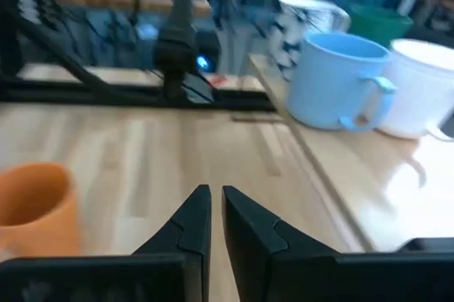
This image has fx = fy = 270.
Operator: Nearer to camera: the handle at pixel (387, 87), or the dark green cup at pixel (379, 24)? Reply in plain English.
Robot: Looks like the handle.
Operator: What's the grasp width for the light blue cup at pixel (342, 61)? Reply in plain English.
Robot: Just about 9.4 centimetres.
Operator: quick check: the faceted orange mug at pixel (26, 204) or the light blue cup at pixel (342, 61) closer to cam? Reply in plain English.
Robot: The light blue cup.
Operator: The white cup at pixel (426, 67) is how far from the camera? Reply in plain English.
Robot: It's 26.8 centimetres away.
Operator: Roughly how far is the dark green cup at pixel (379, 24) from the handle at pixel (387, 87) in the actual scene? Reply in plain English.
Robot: It comes to 17.6 centimetres.
